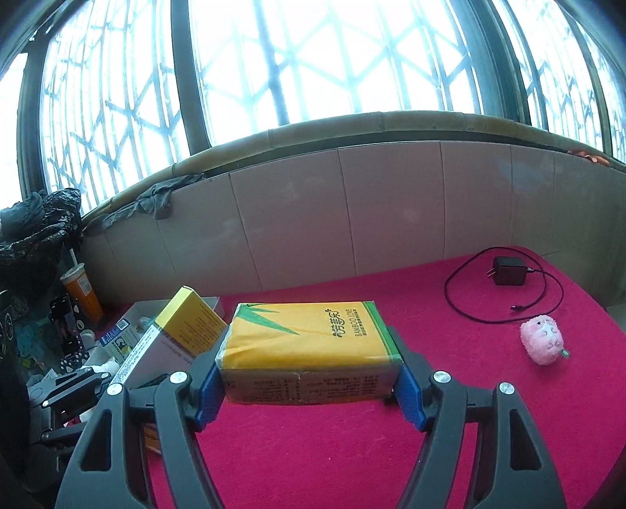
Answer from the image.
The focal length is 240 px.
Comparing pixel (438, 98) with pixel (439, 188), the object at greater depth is pixel (438, 98).
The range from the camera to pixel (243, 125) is 0.55 m.
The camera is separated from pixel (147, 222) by 0.44 m.
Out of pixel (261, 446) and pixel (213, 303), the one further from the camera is pixel (213, 303).
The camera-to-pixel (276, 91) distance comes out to 0.46 m.
